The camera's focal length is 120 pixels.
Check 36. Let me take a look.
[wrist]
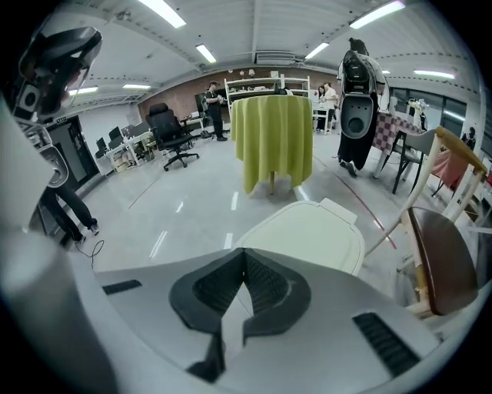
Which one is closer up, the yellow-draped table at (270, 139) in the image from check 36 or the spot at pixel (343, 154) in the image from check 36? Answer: The closer one is the yellow-draped table at (270, 139) in the image from check 36.
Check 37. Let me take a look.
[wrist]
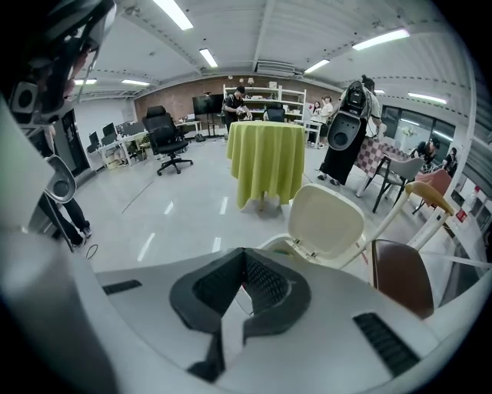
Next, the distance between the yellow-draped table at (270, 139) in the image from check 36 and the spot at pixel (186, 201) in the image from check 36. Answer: About 34.9 inches, straight-line.
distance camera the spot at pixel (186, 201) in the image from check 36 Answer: Somewhere near 39.6 inches.
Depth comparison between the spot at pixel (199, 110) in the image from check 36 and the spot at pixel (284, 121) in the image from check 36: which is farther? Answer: That's the spot at pixel (199, 110) in the image from check 36.
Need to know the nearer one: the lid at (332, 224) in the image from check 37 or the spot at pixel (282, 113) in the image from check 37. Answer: The lid at (332, 224) in the image from check 37 is closer.
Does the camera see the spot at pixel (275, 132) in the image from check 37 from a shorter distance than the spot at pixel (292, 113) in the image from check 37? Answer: Yes.
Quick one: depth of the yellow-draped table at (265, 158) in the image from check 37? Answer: Close to 29.6 inches.
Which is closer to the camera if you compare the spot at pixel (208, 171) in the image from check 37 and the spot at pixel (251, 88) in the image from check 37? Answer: Should be the spot at pixel (208, 171) in the image from check 37.
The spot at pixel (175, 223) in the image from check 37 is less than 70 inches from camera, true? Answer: Yes.
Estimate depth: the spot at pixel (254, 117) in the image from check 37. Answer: Looks like 165.8 inches.
